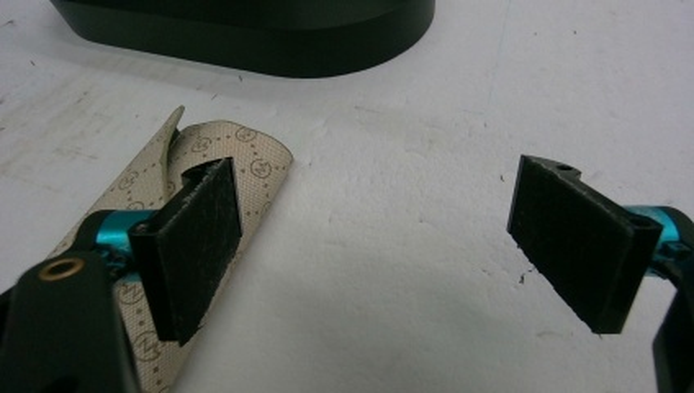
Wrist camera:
Input: Pixel (565,53) is how far from the camera?
Output: Approx. 20.0 centimeters.
Input: Find the difference in distance from the camera, pixel (645,38) versus pixel (354,356).
Output: Approx. 8.4 centimeters.
Input: Which is the closer of the two, pixel (554,326) or pixel (228,195)?
Output: Pixel (228,195).
Input: Is pixel (467,264) less than 23 centimeters out from the lens?
Output: Yes.
Input: Tell me the distance between the camera and pixel (468,374).
Output: Approx. 11.2 centimeters.
Input: What is the Euclidean distance between pixel (467,264) and pixel (468,374)?
Output: Approx. 3.8 centimeters.
